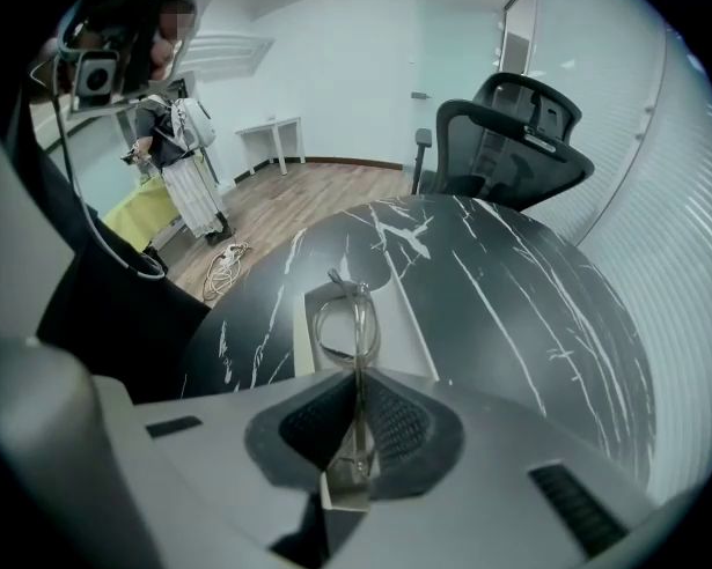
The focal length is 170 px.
> Not the pixel distance, the real one: how far is the surface at column 394, row 192 from the surface at column 320, row 141? In inches, please. Digits only.
55.4
> Can you tell how far the open white case is from the camera? In inches, please. Digits only.
5.8
